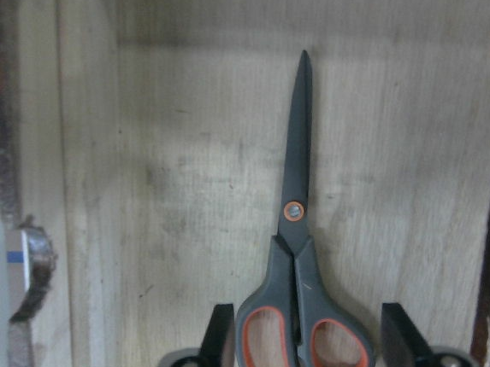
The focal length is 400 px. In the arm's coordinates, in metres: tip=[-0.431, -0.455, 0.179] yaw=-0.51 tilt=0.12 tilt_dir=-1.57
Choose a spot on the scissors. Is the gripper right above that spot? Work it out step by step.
Scissors: pixel (292, 292)
Spot straight below the gripper: (292, 267)
Offset right in the picture ≈ -0.001 m
Offset up in the picture ≈ -0.014 m
Picture right, in the arm's axes = (cos(yaw), sin(yaw)) = (cos(-0.51), sin(-0.51)) = (0.873, -0.488)
Picture up, in the arm's axes = (-sin(yaw), cos(yaw)) = (0.488, 0.873)
Move = offset right · picture right + offset up · picture up = -0.001 · (0.873, -0.488) + (-0.014) · (0.488, 0.873) = (-0.008, -0.012) m
New position = tip + move = (-0.431, -0.455) + (-0.008, -0.012) = (-0.439, -0.467) m
Distance to move = √((-0.008)² + (-0.012)²) = 0.014 m
Lined up (within 0.02 m)? 0.014 < 0.02, so yes
